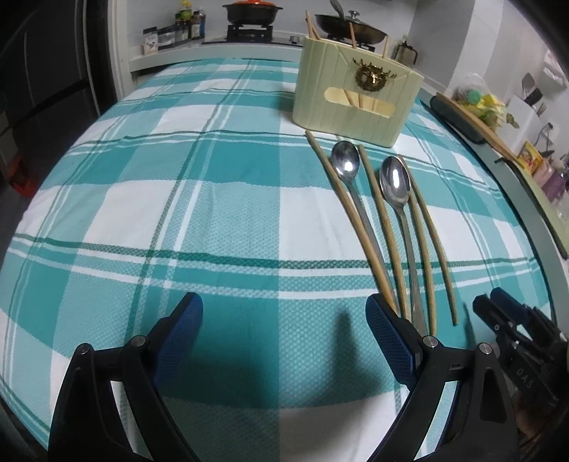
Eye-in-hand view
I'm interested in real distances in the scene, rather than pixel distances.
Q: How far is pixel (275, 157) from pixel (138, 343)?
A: ~20.2 cm
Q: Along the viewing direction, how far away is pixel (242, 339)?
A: ~11.6 cm
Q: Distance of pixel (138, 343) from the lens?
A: ~6.3 cm
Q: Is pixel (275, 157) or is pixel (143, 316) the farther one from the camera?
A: Pixel (275, 157)
